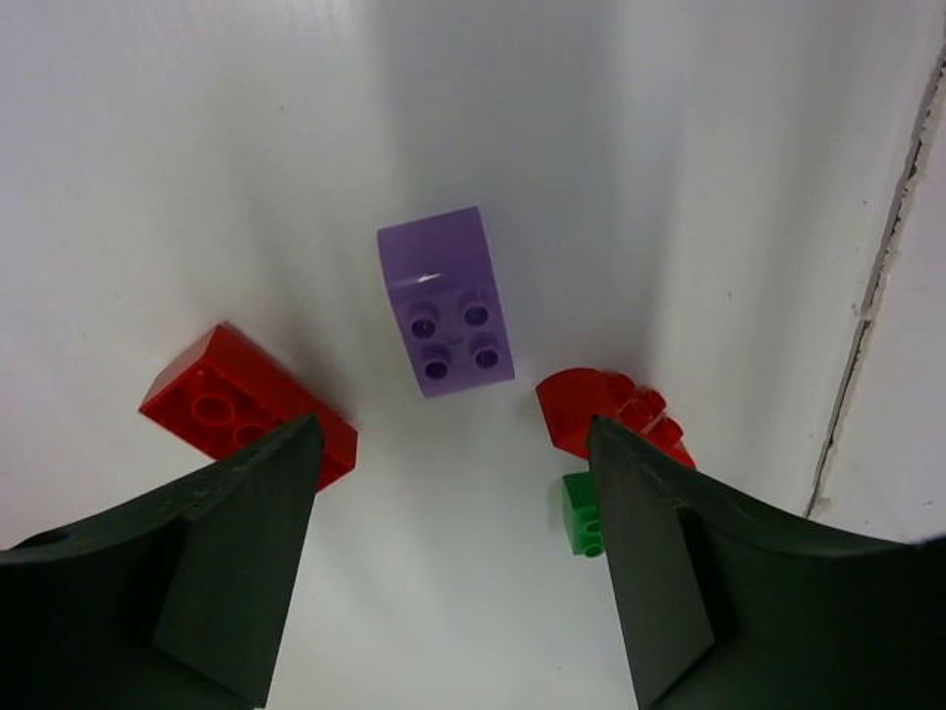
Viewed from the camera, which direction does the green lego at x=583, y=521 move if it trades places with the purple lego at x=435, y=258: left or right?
Left
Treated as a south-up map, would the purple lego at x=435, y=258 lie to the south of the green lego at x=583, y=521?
Yes
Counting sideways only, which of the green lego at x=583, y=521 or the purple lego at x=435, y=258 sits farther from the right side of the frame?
The purple lego
